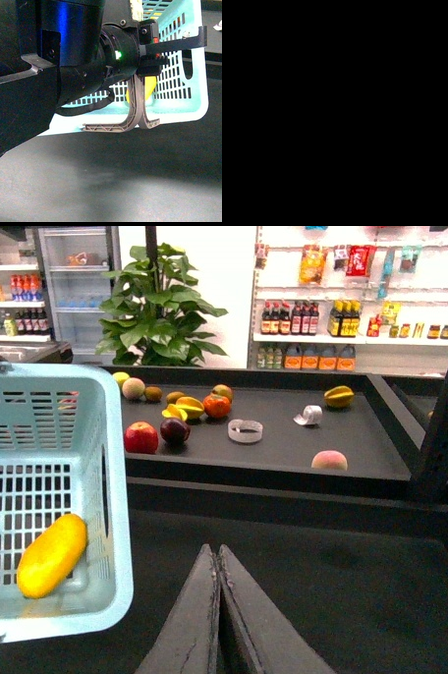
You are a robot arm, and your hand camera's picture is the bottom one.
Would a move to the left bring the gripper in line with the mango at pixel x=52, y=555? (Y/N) Y
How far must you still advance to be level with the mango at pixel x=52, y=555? I'd say 30.3 cm.
